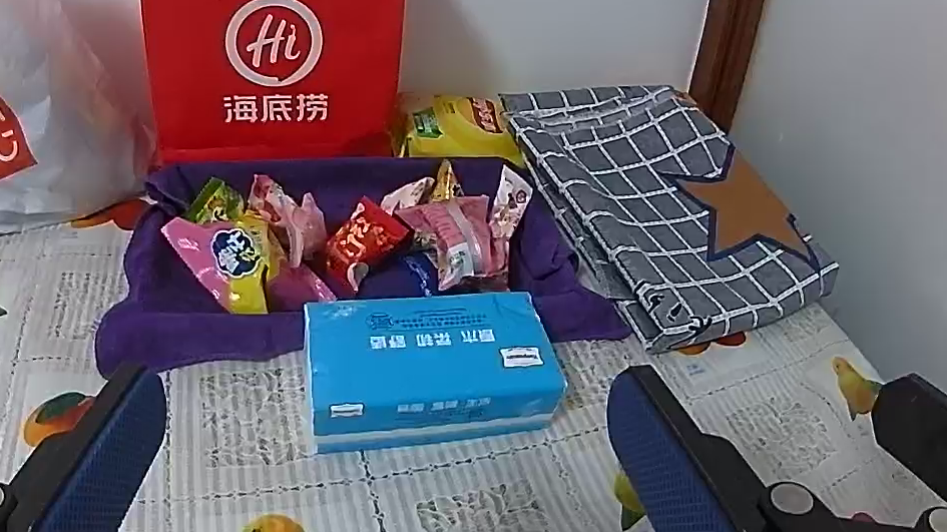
Q1. How much is the distance from the purple cloth located at (166, 324) to the yellow snack bag located at (428, 125) (cm)? No need to be exact. Say it as you would aloud.
A1. Thirty-four centimetres

Q2. The grey checked cloth located at (606, 152) and the red paper bag located at (273, 3): which one is nearer to the camera?
A2. The red paper bag

Q3. checking depth order, the yellow snack bag located at (428, 125) or the blue tissue box nearer the camera?
A3. The blue tissue box

Q4. What's the minimum gripper opening that fits around the blue tissue box (cm)? No need to be exact. Say it as you would aloud.
A4. Nine centimetres

Q5. Tell me how far it is between the grey checked cloth located at (606, 152) and the red paper bag located at (273, 3). Report lengths in cm. No need to be exact. Say it as you would aloud.
A5. Thirty-eight centimetres

